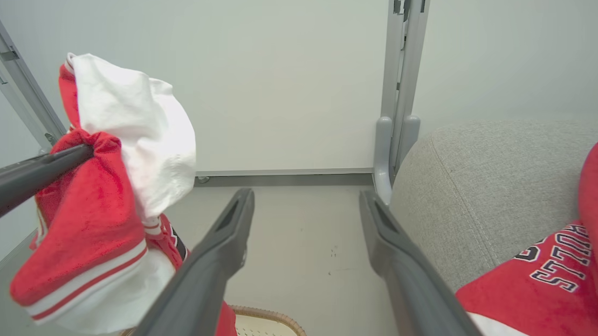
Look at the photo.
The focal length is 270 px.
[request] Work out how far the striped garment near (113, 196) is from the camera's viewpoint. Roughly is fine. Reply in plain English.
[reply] I'd estimate 18 cm.
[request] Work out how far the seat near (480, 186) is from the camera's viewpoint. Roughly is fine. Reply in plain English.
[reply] I'd estimate 29 cm.
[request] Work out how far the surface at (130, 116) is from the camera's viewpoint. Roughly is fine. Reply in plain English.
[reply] I'd estimate 19 cm.
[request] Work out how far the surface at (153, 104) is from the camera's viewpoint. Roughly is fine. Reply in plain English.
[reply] I'd estimate 20 cm.
